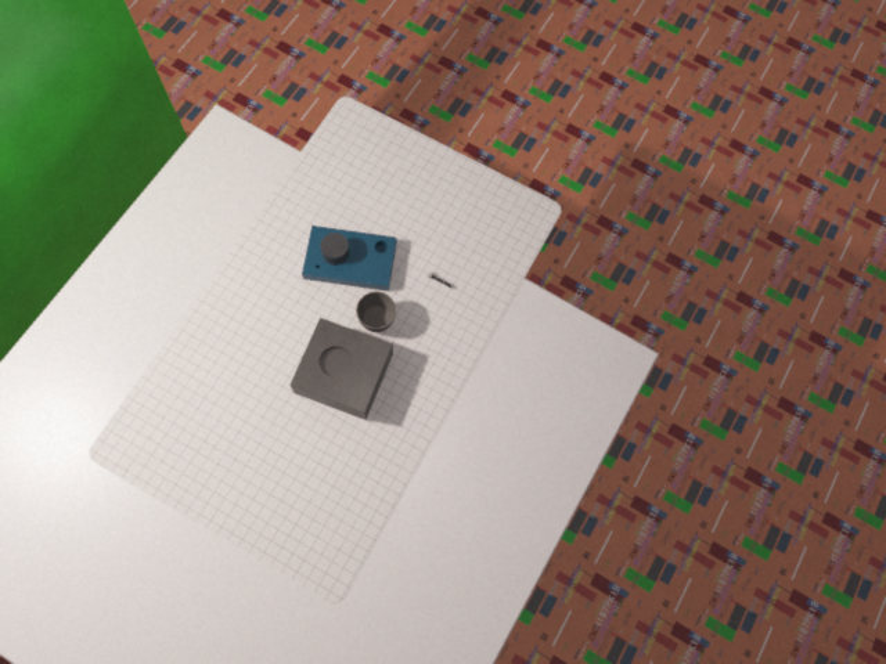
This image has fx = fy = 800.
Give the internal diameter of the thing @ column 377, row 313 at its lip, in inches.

2 in

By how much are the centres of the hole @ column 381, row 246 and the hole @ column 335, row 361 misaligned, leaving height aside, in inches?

7 in

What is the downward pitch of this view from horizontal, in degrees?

71°

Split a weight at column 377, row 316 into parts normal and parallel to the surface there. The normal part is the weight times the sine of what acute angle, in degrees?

90°

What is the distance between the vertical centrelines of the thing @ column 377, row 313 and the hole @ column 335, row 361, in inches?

3 in

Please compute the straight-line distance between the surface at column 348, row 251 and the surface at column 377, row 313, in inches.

4 in

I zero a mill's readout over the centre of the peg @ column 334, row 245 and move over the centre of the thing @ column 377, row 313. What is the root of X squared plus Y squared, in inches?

4 in

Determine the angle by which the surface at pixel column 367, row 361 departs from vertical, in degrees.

90°

